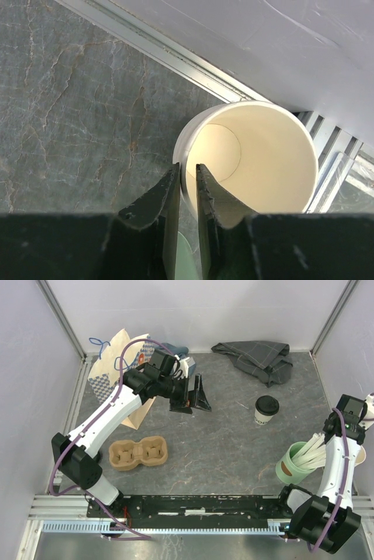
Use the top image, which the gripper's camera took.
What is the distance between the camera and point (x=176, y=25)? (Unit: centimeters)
28.2 centimeters or so.
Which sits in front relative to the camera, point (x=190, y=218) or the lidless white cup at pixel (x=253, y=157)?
The nearer one is the lidless white cup at pixel (x=253, y=157).
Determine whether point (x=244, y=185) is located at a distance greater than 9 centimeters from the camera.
Yes
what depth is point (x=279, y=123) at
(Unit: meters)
It's 0.172 meters away.
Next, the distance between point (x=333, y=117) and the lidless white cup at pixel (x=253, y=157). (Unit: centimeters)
They're about 16.3 centimeters apart.
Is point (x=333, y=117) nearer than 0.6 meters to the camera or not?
Yes
